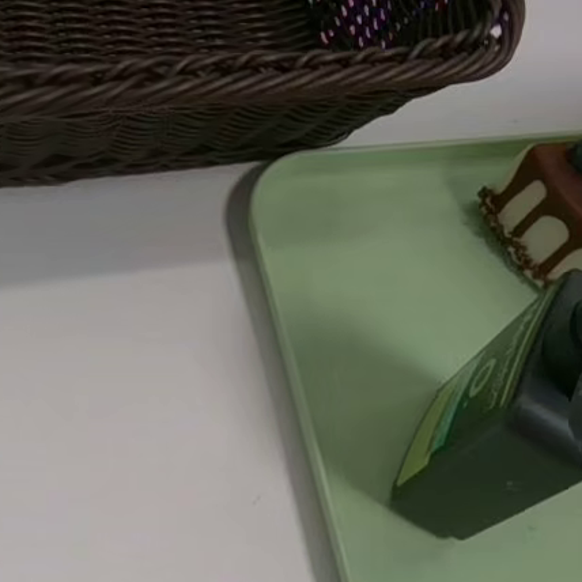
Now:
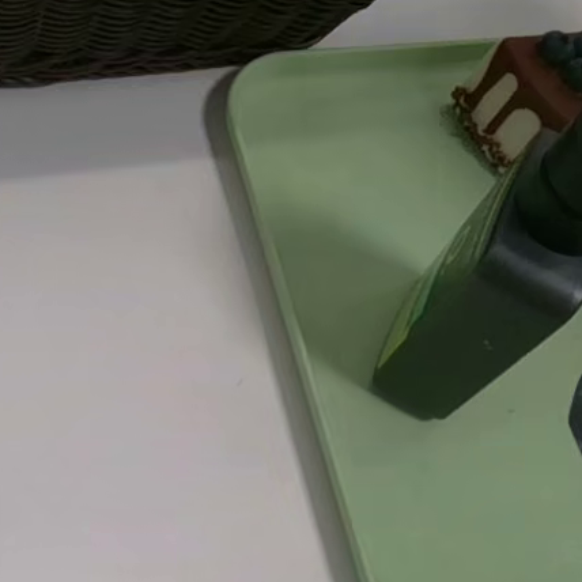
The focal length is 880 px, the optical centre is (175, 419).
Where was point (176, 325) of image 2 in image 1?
[193, 436]
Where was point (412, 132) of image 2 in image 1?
[436, 232]
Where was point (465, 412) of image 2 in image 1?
[487, 536]
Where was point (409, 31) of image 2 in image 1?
[437, 129]
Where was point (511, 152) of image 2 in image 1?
[538, 257]
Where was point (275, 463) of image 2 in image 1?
[290, 581]
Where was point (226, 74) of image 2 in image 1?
[250, 170]
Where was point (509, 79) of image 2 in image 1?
[537, 186]
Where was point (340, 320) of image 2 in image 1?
[360, 431]
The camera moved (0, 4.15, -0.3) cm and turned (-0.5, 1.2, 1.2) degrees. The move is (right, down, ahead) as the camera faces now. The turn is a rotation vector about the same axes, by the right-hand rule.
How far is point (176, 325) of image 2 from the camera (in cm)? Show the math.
Same point in image 1: (193, 436)
Lens distortion: small
Corrected for the turn = (193, 436) rotated by (0.5, -1.2, -1.2) degrees = (175, 428)
Shift in y = 428 - 325 = 103 px
Pixels from centre = 428 - 419 = 9 px
Depth = (focal length * move down - pixels from centre * move ahead) / shift = (880 * 4.15 - 9 * (-0.3)) / 103 = (3652 - (-2.7)) / 103 = 3654.7 / 103 = 35.5 cm
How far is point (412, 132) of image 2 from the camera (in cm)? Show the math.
Same point in image 1: (436, 232)
Lens distortion: small
Corrected for the turn = (436, 232) rotated by (0.5, -1.2, -1.2) degrees = (413, 220)
Shift in y = 220 - 132 = 88 px
Pixels from centre = 220 - 419 = -199 px
Depth = (focal length * move down - pixels from centre * move ahead) / shift = (880 * 4.15 - (-199) * (-0.3)) / 88 = (3652 - 59.7) / 88 = 3592.3 / 88 = 40.8 cm
